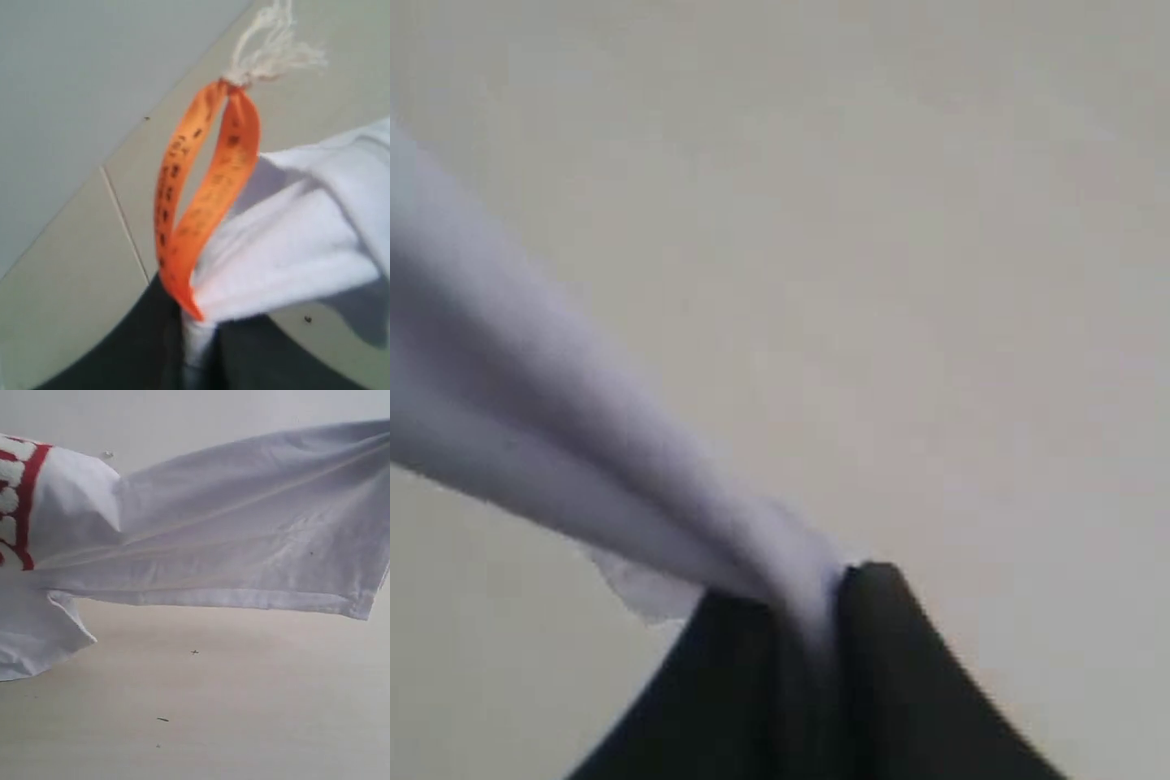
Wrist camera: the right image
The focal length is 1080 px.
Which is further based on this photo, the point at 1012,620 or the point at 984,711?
the point at 1012,620

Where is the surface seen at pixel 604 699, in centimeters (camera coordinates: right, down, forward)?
(-6.4, 11.2, 40.0)

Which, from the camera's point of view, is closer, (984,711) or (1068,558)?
(984,711)

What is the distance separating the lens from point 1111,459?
0.434 m

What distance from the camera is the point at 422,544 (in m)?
0.405

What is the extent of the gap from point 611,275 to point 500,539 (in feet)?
0.359

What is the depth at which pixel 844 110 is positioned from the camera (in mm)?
454

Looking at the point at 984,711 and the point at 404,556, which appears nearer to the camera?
the point at 984,711

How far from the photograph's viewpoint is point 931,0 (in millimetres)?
468

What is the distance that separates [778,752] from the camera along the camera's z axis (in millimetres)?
80

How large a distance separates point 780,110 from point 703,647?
381mm

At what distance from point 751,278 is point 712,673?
0.350 meters

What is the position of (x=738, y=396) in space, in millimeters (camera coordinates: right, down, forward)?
(-16, 3, 426)

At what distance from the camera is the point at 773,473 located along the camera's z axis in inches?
16.59

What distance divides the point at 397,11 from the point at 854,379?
0.786 feet

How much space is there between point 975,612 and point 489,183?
254mm

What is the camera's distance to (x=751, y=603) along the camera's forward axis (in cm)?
10.5

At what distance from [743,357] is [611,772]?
353 millimetres

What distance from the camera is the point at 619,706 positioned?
40.0cm

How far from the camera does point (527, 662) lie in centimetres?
40.0

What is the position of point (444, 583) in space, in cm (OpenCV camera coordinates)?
(-12.3, 7.0, 40.3)
